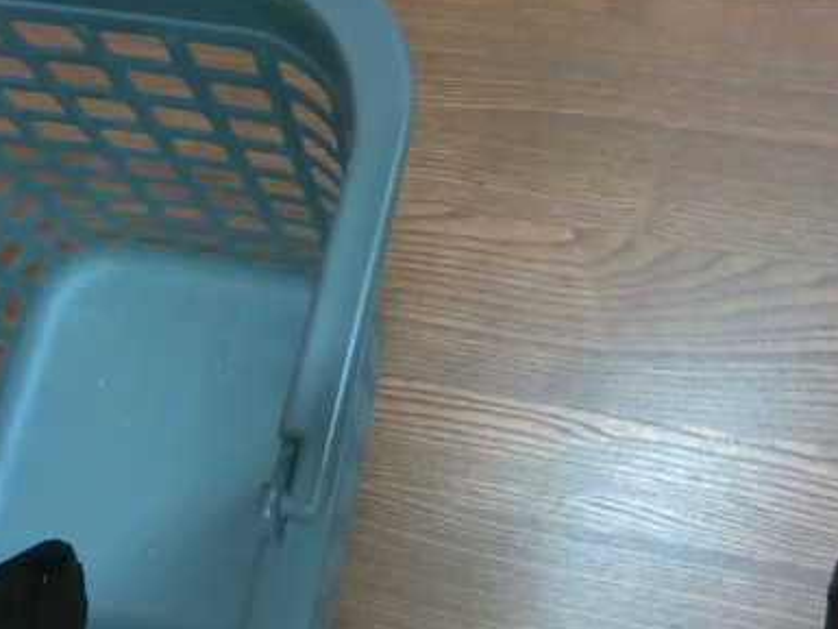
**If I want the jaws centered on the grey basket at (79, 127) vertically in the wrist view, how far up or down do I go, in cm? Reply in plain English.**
Jog 1.6 cm up.

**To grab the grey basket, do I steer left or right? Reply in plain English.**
My answer: left.

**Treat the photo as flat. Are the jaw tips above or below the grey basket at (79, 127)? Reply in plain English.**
In the photo, the jaw tips are below the grey basket at (79, 127).

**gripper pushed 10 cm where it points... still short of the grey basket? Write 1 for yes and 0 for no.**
1

